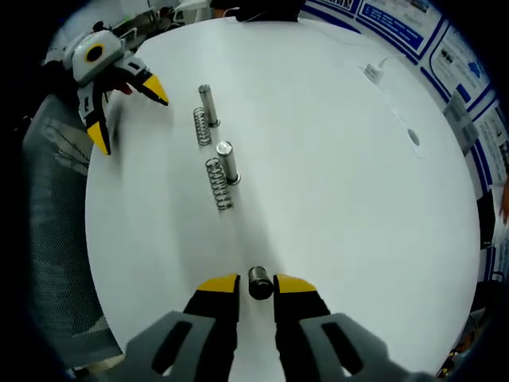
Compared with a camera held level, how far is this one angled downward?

73 degrees

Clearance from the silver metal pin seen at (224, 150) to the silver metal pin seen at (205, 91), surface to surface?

2.5 inches

